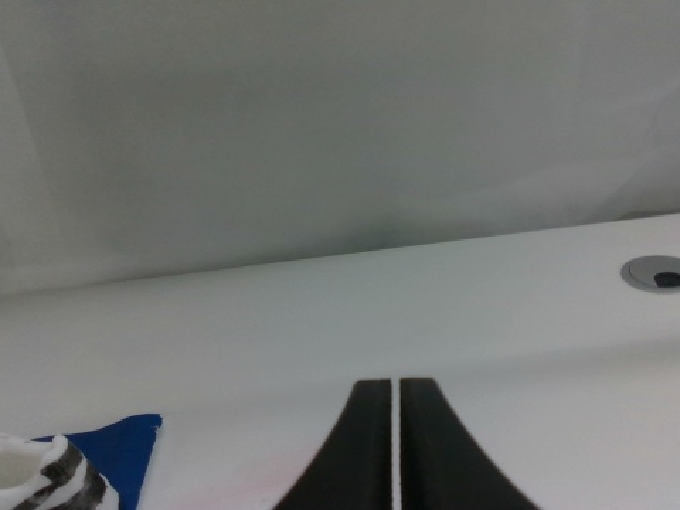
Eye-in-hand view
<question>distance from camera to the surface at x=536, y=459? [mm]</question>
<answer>346 mm</answer>
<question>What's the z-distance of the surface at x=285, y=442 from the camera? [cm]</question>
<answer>38.9 cm</answer>
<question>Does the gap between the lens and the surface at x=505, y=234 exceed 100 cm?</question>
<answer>No</answer>
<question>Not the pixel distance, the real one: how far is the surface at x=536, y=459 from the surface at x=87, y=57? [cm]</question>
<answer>44.5 cm</answer>
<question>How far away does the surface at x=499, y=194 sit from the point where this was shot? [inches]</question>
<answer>23.6 in</answer>
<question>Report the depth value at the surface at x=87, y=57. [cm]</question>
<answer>52.1 cm</answer>
